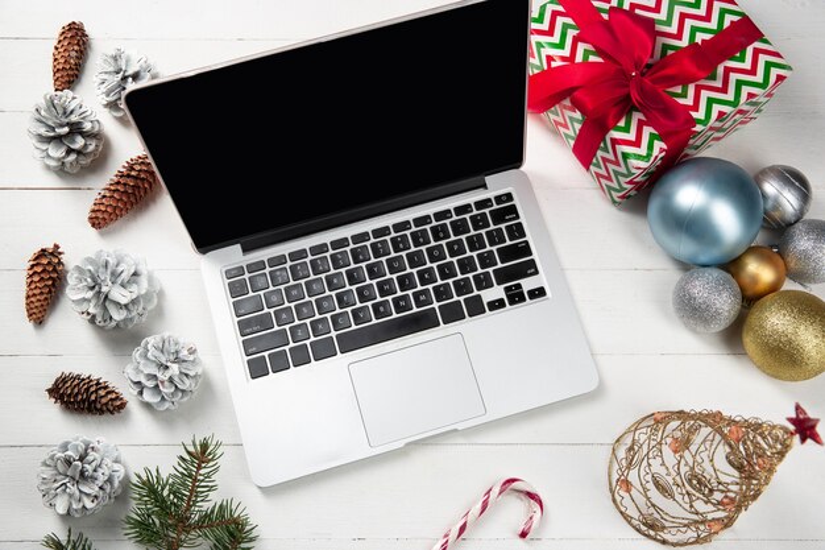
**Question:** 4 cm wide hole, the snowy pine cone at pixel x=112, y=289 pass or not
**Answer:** nope

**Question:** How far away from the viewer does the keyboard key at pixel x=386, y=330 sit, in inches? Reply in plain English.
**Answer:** The range from the camera to the keyboard key at pixel x=386, y=330 is 44.6 in.

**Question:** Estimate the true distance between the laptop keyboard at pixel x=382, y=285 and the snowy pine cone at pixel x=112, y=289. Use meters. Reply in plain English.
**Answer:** The laptop keyboard at pixel x=382, y=285 and the snowy pine cone at pixel x=112, y=289 are 0.242 m apart.

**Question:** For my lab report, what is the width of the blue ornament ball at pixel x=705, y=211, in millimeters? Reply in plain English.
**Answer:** The true width of the blue ornament ball at pixel x=705, y=211 is 101 mm.

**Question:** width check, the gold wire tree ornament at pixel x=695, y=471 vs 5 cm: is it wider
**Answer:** yep

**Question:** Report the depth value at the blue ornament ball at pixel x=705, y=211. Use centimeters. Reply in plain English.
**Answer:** The distance from the camera to the blue ornament ball at pixel x=705, y=211 is 111.3 cm.

